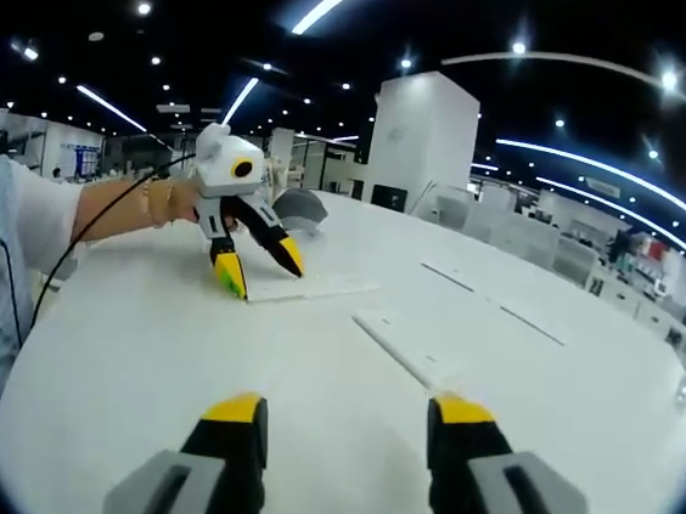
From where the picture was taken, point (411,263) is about 47.0 centimeters away.
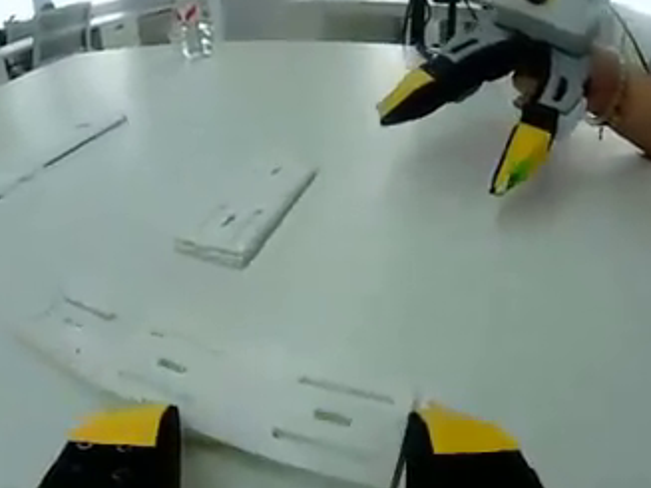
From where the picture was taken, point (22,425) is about 11.8 centimeters away.
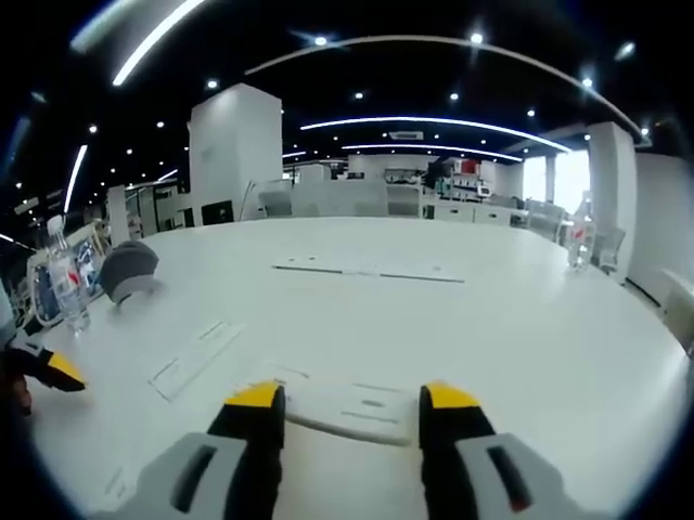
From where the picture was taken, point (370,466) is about 8.5 centimeters away.
